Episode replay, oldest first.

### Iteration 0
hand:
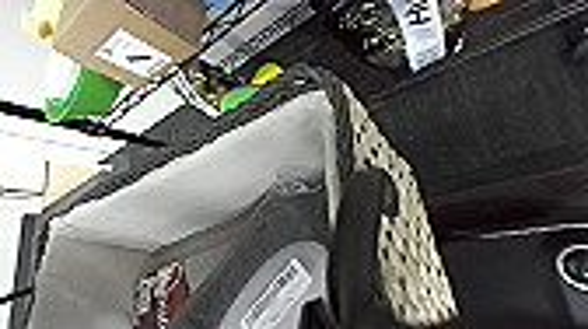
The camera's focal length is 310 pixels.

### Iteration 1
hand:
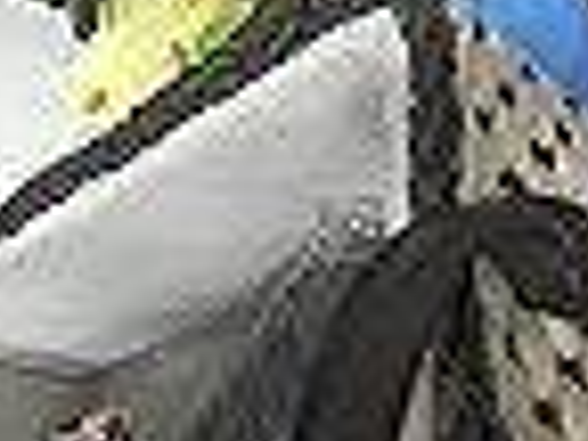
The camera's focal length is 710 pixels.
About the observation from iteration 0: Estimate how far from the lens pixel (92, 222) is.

It's roughly 345 mm from the lens.

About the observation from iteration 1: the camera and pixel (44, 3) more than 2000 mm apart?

No.

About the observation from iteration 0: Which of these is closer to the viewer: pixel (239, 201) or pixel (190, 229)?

Pixel (239, 201), it seems.

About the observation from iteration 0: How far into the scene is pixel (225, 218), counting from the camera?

Estimated at 357 mm.

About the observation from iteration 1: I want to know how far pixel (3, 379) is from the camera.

Depth: 378 mm.

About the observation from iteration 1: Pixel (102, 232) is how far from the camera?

It's 279 mm away.

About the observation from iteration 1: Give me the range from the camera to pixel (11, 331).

About 356 mm.

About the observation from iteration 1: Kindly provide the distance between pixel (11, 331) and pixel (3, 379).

Just about 41 mm.

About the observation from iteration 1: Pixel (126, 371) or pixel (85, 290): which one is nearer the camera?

Pixel (85, 290), I think.

